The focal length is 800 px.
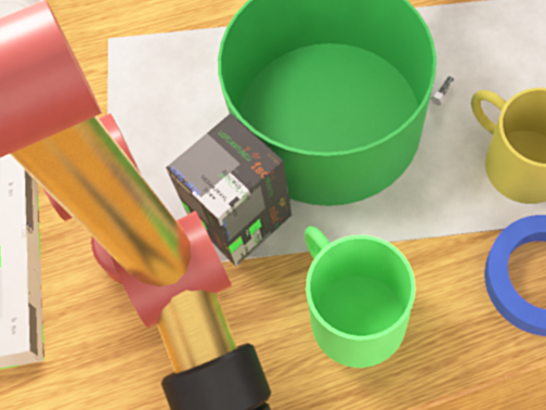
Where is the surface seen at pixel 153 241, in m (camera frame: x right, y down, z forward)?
(-0.075, 0.023, 0.513)

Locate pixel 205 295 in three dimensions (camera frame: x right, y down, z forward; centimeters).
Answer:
(-4.7, 6.4, 57.0)

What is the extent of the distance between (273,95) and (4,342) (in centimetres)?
35.1

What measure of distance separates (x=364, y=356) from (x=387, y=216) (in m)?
0.16

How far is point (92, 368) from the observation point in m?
0.74

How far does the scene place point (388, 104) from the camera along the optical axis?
2.701ft

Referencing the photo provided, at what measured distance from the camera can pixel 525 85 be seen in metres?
0.82

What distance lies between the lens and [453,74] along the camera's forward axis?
83.6 centimetres

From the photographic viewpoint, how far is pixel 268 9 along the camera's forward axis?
0.78 m

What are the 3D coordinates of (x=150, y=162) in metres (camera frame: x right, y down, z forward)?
(-0.125, -0.044, 0.823)

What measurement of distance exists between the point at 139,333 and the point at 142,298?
20.8 cm

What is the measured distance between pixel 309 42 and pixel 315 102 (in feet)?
0.24

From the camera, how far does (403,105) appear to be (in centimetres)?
82.1

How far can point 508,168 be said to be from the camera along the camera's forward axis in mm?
730

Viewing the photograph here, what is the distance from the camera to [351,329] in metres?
0.73

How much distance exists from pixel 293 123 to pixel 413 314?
9.16 inches

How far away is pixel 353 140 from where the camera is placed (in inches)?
31.87
